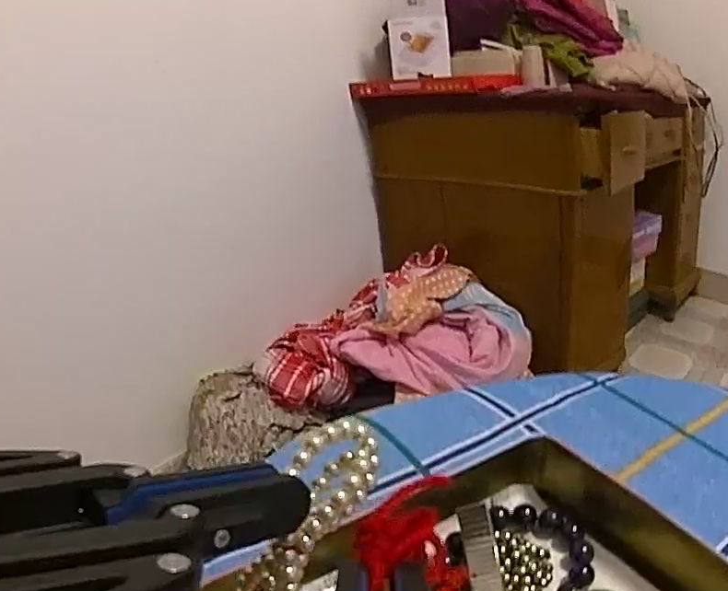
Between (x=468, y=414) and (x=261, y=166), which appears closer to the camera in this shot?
(x=468, y=414)

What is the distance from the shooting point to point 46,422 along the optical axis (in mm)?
980

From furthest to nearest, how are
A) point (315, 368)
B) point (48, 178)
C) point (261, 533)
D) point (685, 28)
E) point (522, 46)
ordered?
point (685, 28) → point (522, 46) → point (315, 368) → point (48, 178) → point (261, 533)

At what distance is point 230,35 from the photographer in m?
1.10

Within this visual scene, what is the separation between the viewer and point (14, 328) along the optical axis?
909 millimetres

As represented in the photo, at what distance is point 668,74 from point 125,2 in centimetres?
132.1

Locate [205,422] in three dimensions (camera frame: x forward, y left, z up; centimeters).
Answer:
(114.0, 33.8, -26.0)

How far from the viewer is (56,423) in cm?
99.6

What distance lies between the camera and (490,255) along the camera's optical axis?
129.0 centimetres

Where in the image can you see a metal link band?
(481, 583)

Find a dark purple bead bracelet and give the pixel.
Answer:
[550,544]

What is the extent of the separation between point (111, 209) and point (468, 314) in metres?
0.77

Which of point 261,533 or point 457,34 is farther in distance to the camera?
point 457,34

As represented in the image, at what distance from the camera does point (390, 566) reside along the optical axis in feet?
0.36

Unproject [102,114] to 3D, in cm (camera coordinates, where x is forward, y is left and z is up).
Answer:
(95.8, 48.3, 36.9)

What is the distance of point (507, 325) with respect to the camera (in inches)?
47.66

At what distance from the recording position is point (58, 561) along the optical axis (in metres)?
0.09

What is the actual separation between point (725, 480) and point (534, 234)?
957mm

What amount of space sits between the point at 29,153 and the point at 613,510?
1031 mm
